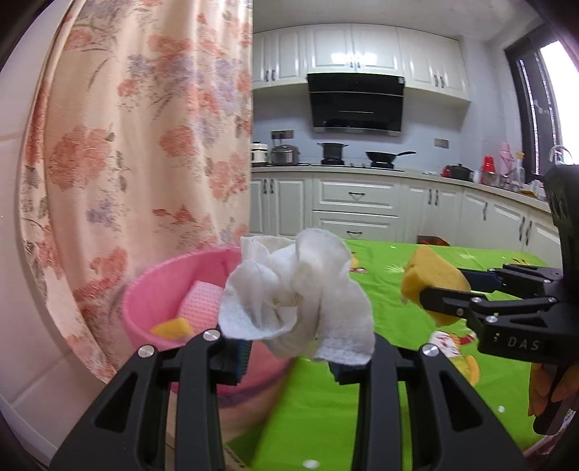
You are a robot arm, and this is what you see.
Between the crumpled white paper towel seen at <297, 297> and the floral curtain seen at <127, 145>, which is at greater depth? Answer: the floral curtain
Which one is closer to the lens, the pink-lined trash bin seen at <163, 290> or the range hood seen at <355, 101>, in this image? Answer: the pink-lined trash bin
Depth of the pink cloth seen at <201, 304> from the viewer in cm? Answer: 32.2 centimetres
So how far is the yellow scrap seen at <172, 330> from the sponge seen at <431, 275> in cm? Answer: 28.0 centimetres
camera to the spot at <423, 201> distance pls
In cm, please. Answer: 156.8 centimetres
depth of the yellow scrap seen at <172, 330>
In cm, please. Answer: 23.2 centimetres
